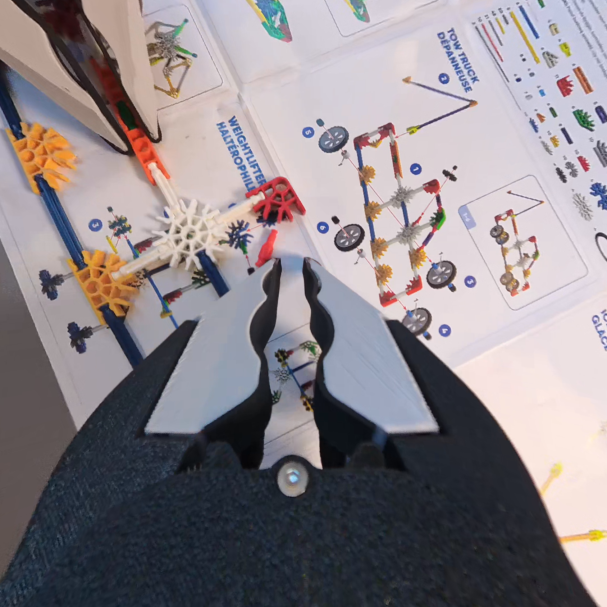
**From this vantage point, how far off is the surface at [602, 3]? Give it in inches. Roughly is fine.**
7 in

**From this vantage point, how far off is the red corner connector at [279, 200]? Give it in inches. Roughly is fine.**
6 in

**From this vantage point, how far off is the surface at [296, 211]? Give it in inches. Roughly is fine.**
6 in

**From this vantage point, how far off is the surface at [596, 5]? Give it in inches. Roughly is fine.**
7 in

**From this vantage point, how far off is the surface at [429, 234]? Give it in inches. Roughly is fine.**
6 in

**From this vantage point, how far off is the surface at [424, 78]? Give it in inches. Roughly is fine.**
7 in

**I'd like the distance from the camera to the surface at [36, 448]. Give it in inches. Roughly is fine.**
5 in

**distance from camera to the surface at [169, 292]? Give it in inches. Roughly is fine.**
6 in

